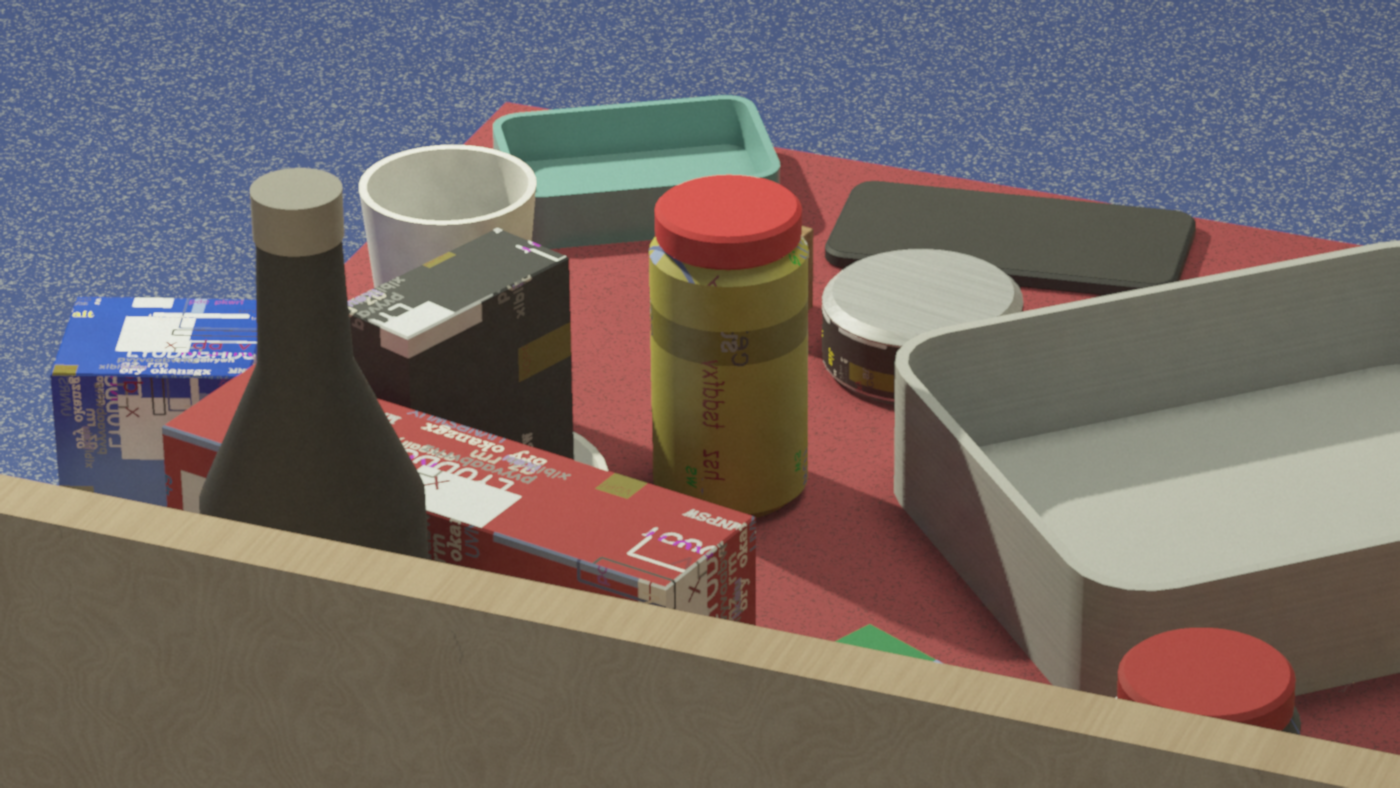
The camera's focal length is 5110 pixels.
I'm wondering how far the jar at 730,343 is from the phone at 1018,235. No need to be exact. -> ~0.3 m
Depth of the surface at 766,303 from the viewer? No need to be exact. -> 2.0 m or so.
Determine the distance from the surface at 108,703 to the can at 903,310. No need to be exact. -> My estimate is 0.7 m.
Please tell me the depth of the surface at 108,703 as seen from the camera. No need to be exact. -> Roughly 1.5 m from the viewpoint.
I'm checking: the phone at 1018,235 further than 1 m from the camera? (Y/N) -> Y
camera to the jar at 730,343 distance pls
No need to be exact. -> That's 2.0 m.
